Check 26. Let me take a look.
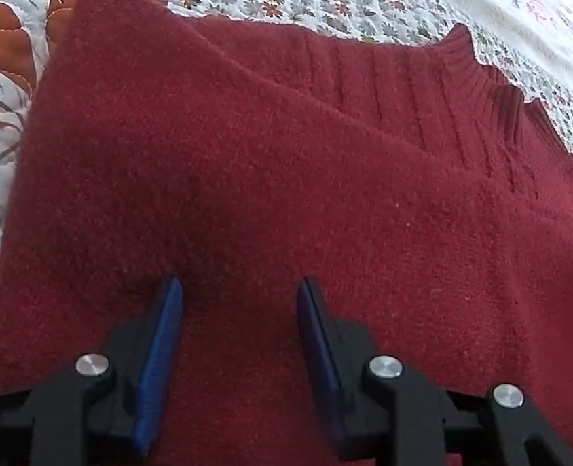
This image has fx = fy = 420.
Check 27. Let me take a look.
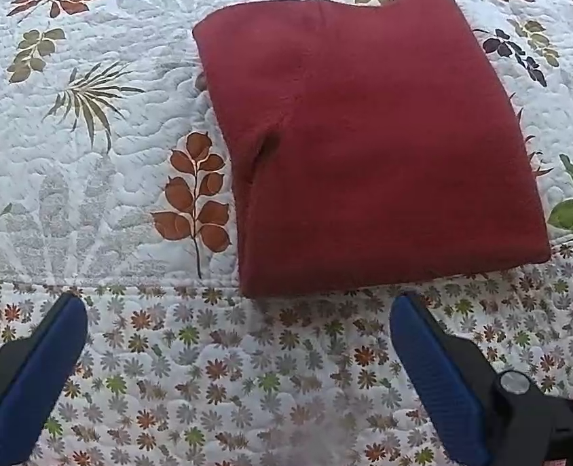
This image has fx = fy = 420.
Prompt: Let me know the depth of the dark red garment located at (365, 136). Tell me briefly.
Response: About 0.270 m.

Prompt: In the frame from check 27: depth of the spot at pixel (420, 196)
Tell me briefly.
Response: Somewhere near 0.265 m.

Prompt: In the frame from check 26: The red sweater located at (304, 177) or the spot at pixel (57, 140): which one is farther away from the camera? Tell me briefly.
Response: Looks like the red sweater located at (304, 177).

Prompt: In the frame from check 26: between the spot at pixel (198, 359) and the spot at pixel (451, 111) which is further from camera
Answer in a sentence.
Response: That's the spot at pixel (451, 111).

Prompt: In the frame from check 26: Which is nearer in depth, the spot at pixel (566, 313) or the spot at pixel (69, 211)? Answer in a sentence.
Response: I'd say the spot at pixel (69, 211).

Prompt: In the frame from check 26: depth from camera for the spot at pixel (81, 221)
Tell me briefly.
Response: About 0.103 m.

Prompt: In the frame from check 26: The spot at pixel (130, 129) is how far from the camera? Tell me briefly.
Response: Maybe 0.116 m.

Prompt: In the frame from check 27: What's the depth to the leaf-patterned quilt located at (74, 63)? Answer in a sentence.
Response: The leaf-patterned quilt located at (74, 63) sits about 0.345 m away.

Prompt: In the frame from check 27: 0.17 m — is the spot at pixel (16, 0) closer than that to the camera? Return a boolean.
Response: false

